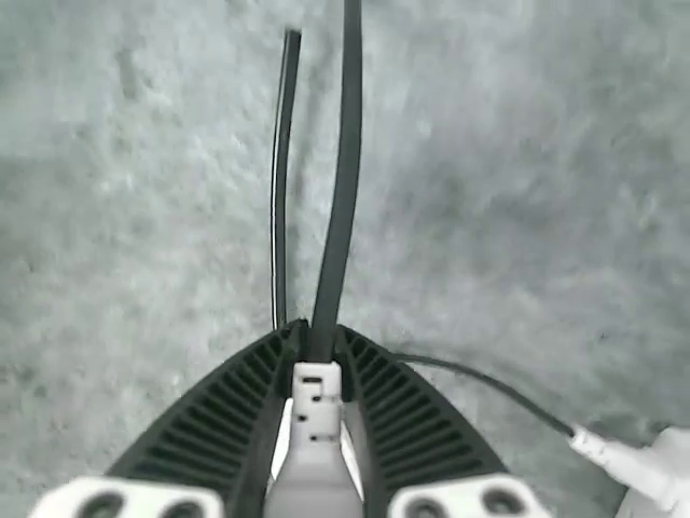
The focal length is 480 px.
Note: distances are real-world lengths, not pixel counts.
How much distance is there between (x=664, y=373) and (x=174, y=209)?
0.20m

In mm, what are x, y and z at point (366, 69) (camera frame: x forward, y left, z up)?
(168, -3, 65)

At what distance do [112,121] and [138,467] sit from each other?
134 millimetres

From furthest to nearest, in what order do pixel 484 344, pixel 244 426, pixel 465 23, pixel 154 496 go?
1. pixel 484 344
2. pixel 465 23
3. pixel 244 426
4. pixel 154 496

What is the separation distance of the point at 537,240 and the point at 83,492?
15.7 cm

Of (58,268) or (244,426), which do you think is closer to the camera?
(244,426)

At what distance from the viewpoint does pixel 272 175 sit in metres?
0.17

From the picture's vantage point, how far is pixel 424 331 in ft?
0.61

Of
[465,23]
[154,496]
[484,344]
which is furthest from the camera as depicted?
[484,344]

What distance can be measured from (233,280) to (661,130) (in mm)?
162

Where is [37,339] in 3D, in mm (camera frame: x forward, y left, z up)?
(186, 122, -31)

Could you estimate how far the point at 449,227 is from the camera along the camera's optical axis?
0.18 meters

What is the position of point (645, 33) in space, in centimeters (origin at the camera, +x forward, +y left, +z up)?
(16.6, -9.9, 7.7)

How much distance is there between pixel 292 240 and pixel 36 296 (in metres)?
0.10

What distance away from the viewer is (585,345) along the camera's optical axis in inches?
7.35

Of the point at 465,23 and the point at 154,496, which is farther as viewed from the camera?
the point at 465,23

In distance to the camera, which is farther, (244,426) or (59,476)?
(59,476)

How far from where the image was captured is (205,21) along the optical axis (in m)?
0.17

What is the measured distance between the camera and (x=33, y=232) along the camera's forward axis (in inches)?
7.02

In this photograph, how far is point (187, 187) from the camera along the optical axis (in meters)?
0.17

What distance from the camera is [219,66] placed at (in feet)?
0.55

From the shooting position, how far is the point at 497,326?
18.5 cm

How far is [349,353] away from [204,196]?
93mm
